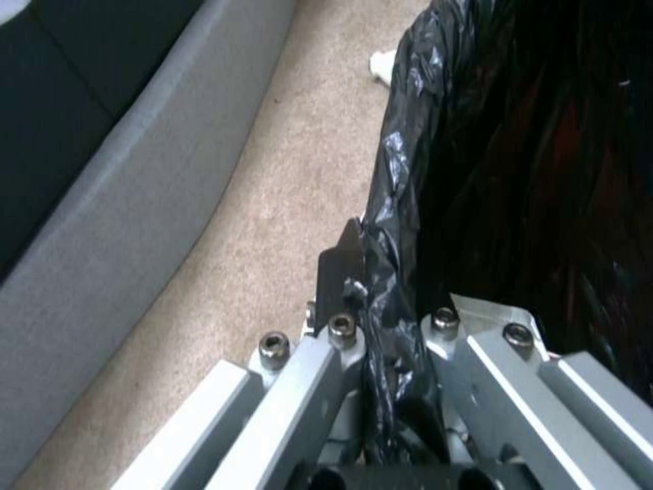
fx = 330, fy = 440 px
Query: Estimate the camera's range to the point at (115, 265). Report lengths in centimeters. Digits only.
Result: 48.4
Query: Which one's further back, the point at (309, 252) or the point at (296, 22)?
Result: point at (296, 22)
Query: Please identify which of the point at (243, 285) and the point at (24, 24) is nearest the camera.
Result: point at (24, 24)
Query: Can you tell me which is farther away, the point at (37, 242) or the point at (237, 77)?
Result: point at (237, 77)
